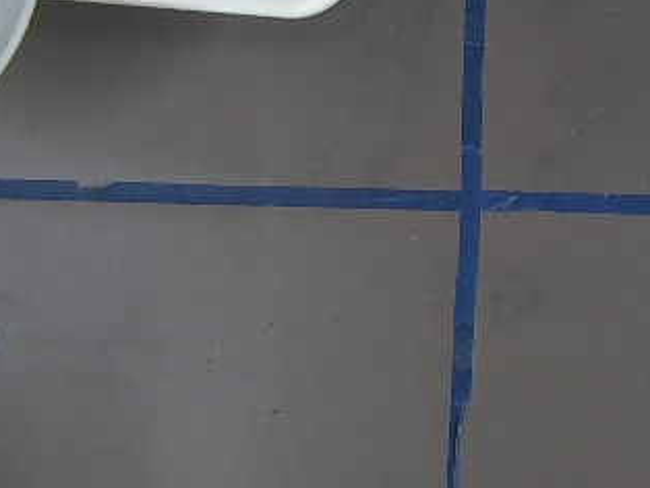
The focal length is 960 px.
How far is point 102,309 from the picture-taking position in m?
0.481

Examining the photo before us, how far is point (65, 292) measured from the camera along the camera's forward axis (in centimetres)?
48.0

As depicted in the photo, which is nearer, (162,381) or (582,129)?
(582,129)

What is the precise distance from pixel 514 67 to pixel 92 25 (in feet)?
0.659

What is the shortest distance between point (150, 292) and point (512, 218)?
0.180 meters

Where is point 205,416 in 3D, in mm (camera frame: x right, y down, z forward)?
(-58, 85, 490)

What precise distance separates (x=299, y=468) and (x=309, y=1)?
0.756ft

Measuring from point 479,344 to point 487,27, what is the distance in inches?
6.14

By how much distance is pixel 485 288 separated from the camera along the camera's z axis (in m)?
0.473

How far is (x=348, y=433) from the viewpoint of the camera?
0.488 m

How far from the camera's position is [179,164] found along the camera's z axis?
47.0 cm

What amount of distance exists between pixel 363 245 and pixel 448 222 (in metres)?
0.043

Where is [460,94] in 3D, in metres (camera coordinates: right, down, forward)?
(0.065, -0.072, 0.458)

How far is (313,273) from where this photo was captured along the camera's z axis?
476 mm

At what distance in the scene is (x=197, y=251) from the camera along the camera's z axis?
0.476 meters

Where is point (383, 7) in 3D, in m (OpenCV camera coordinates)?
(0.028, -0.113, 0.453)

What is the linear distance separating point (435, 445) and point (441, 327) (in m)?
0.061

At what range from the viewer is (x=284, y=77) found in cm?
46.1

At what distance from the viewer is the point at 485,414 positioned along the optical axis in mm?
483

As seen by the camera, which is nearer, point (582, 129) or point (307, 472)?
point (582, 129)
